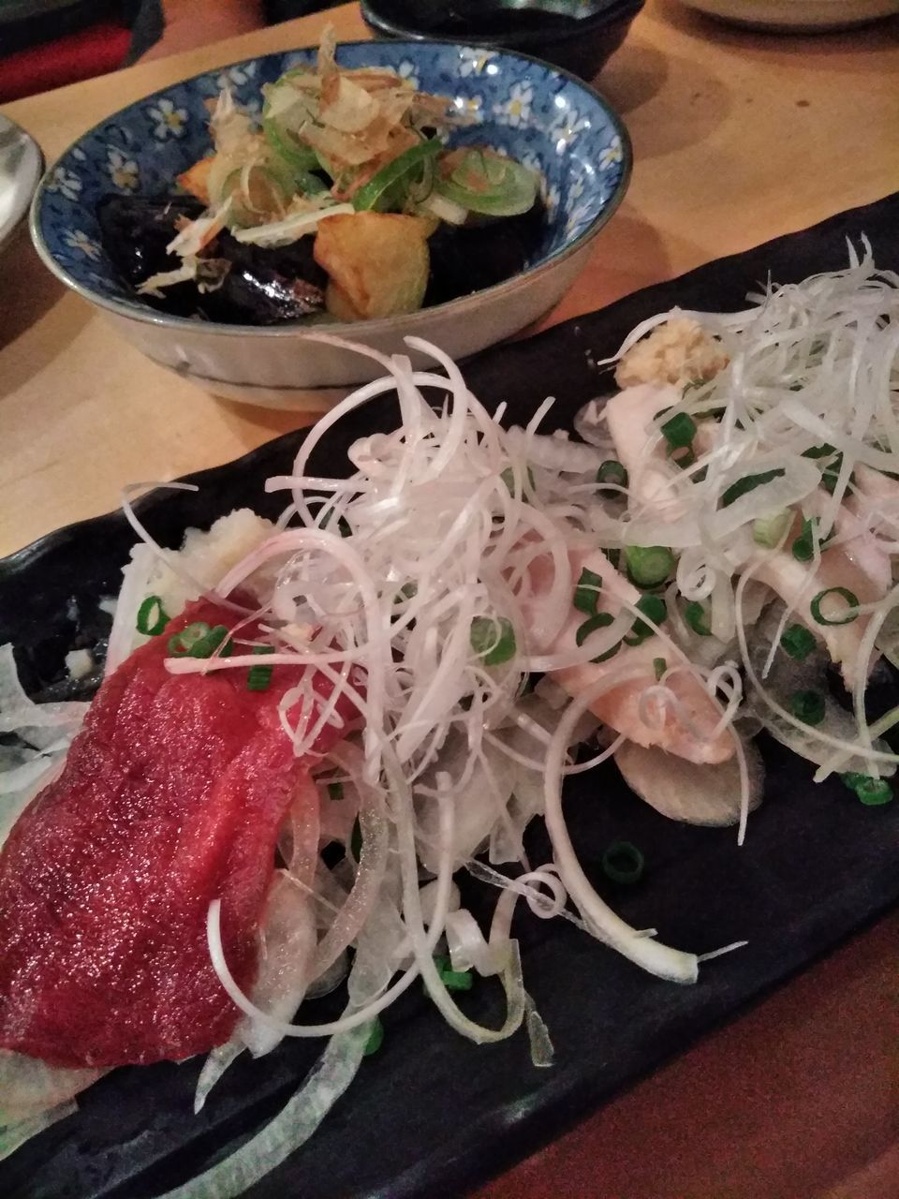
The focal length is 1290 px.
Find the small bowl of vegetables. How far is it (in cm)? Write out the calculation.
Pixel: (333, 209)
Opposite edges: (41, 252), (626, 166)
Size in the image = sqrt((626 - 41)^2 + (252 - 166)^2) = 591 px
Real size: about 14.0 cm
Distance from the camera = focal length * real size / size in the image = 1290 * 14.0 / 591 = 30.6 cm
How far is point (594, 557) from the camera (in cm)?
26.3
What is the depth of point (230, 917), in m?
0.232
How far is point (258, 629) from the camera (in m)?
0.254
